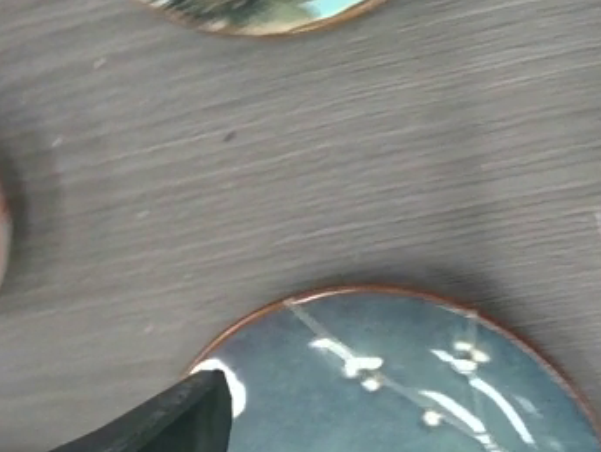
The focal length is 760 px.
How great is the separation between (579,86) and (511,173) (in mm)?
43

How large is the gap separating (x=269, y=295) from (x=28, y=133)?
13.8 centimetres

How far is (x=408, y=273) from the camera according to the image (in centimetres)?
32.0

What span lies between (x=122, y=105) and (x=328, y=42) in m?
0.100

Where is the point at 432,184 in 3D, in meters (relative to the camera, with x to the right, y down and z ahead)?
(0.056, -0.018, 0.315)

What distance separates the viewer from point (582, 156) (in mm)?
293

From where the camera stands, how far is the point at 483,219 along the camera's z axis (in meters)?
0.308

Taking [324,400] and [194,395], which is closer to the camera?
[194,395]

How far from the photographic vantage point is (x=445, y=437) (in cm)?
31.5

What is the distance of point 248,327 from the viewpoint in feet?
1.048

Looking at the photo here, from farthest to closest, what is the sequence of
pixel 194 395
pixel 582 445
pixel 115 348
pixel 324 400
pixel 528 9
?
pixel 115 348 > pixel 324 400 > pixel 528 9 > pixel 582 445 > pixel 194 395

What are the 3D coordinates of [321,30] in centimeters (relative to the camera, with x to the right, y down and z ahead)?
(1.0, -8.2, 33.0)

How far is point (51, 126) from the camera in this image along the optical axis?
1.240 ft

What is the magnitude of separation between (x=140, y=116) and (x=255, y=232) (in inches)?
2.94

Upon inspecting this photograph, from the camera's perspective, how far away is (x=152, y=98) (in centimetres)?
35.9

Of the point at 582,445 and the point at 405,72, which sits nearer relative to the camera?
the point at 582,445

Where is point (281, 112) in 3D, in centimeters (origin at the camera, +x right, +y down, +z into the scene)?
(-0.7, -4.8, 33.8)

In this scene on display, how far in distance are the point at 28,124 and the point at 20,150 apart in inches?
0.52

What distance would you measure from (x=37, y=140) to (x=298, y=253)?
0.137 meters

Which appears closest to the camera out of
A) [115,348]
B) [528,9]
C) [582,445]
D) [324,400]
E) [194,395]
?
[194,395]

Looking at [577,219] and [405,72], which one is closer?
[577,219]

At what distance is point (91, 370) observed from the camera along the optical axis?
0.377 metres

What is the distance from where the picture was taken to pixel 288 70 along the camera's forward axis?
1.102 ft
